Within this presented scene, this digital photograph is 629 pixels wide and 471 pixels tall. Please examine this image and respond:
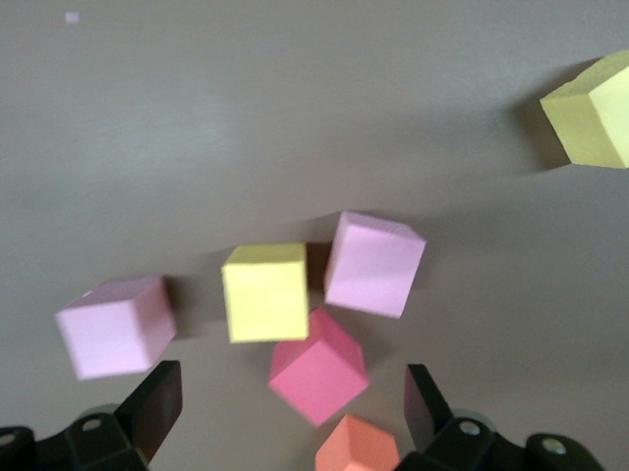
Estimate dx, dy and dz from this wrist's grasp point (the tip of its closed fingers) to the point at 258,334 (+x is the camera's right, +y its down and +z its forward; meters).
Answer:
(-0.036, 0.012, 0.137)

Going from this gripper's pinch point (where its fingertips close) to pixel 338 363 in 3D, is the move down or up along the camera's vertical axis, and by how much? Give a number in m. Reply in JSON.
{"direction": "down", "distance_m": 0.038}

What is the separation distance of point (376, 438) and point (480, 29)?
38.3cm

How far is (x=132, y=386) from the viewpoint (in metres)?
0.38

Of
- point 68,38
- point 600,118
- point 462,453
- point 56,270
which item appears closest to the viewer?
point 462,453

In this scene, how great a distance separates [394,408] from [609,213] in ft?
0.90

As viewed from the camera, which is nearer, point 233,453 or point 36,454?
point 36,454

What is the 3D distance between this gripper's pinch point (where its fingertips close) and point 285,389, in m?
0.16

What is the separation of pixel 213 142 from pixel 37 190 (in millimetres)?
162

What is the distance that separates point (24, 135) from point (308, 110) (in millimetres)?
240

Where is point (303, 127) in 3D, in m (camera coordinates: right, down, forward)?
(-0.012, -0.094, 0.316)

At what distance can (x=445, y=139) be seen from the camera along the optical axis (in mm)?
318

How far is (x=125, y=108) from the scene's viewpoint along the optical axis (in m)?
0.31

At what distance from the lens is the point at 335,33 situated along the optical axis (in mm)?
297

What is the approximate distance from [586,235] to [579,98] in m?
0.13

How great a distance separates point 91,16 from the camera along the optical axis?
0.29m

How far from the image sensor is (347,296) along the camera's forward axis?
295 millimetres

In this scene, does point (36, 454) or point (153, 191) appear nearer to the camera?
point (36, 454)

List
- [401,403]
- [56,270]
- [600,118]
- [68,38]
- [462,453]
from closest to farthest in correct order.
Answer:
[462,453] → [600,118] → [68,38] → [56,270] → [401,403]

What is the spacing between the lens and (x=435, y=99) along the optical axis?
0.31 m

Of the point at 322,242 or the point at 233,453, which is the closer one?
the point at 322,242

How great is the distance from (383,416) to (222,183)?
0.932ft

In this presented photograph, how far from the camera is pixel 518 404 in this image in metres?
0.39

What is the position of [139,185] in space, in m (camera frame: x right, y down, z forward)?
(-0.155, -0.047, 0.329)

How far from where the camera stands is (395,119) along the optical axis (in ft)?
1.03

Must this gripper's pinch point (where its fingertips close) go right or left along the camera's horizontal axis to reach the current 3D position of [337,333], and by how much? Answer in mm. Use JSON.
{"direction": "right", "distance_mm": 29}

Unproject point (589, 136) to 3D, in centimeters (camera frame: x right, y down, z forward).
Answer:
(20.1, -7.6, 27.9)
